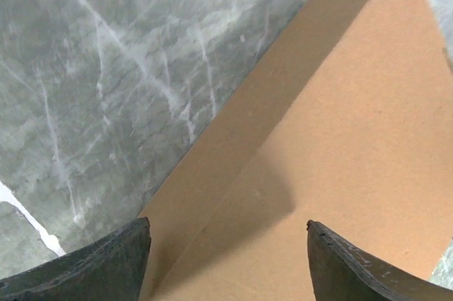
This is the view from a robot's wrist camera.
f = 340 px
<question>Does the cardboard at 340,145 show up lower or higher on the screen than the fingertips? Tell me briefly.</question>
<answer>In the photo, the cardboard at 340,145 appears higher than the fingertips.</answer>
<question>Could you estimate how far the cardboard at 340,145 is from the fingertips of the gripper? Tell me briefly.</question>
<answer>From the end effector fingertips to the cardboard at 340,145 it is 71 mm.</answer>
